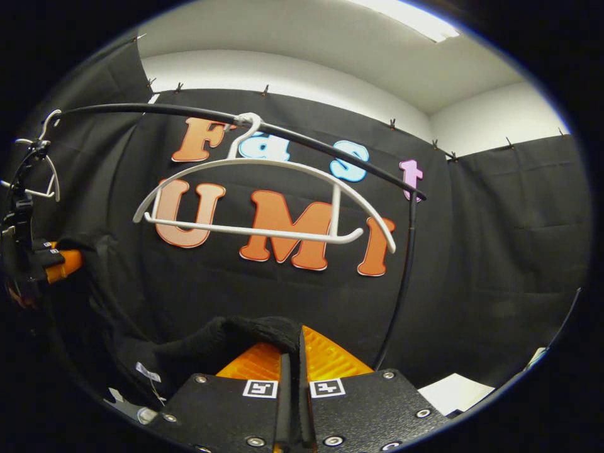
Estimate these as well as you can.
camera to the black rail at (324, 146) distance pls 32.9 cm
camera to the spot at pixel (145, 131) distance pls 67.0 cm
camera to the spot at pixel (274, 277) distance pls 84.5 cm
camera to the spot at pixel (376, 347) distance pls 84.7 cm
